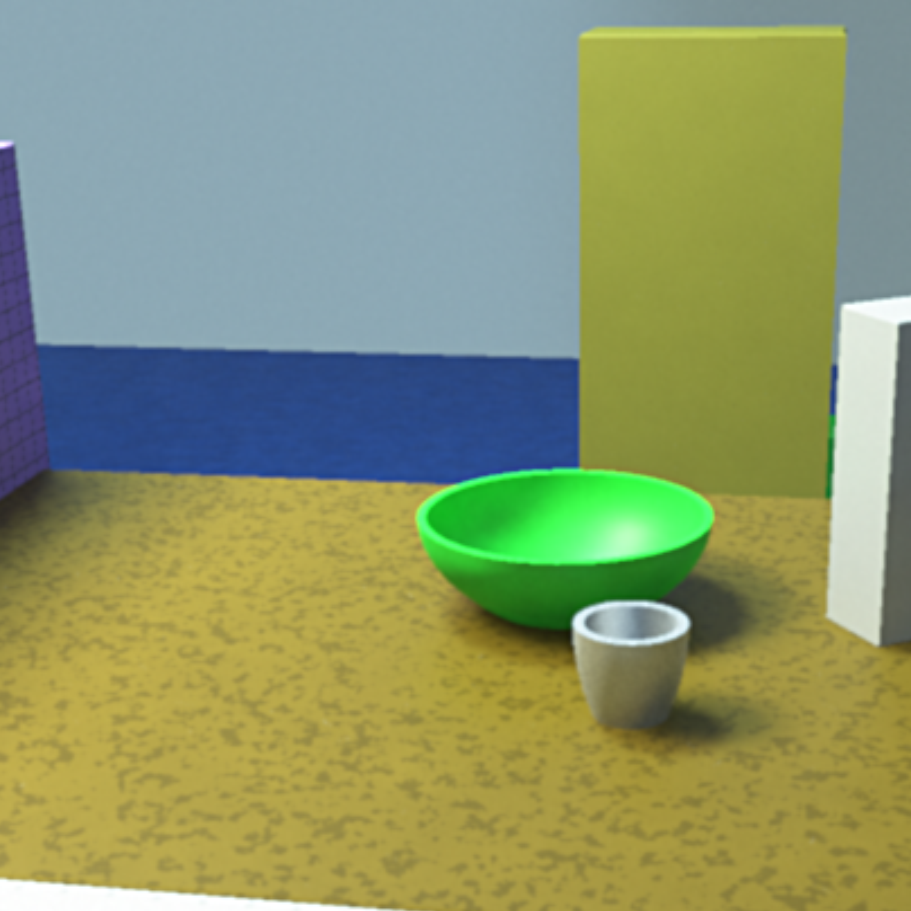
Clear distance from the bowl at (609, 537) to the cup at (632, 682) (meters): 0.047 meters
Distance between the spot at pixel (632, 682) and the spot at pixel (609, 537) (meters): 0.233 meters
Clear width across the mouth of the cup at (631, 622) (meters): 0.045 meters
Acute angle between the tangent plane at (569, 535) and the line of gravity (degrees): 45°
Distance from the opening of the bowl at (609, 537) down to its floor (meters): 0.048 meters
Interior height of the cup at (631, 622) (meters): 0.042 meters
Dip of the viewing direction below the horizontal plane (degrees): 16°
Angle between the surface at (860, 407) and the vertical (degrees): 0°
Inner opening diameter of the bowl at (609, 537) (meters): 0.154 meters
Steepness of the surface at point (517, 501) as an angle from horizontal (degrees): 68°
